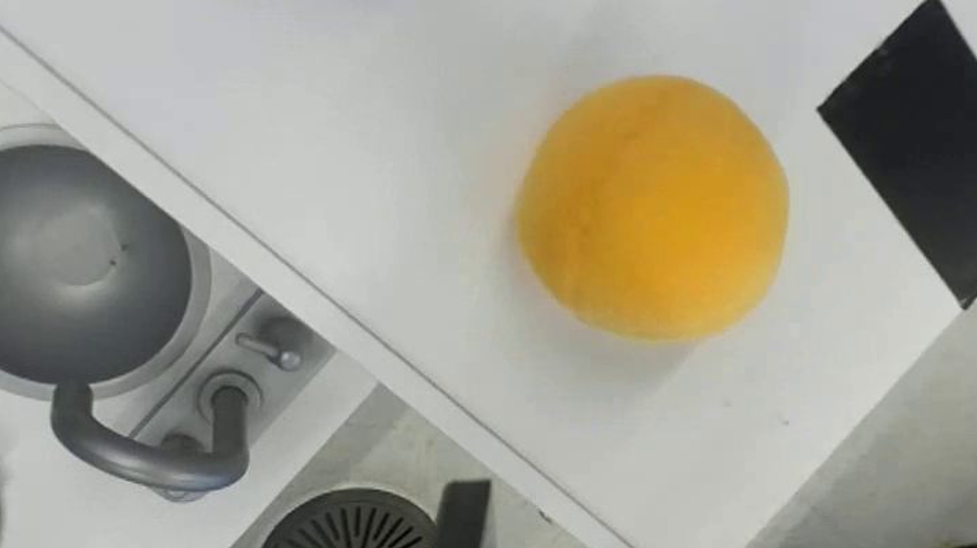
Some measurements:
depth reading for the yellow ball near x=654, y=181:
9 inches
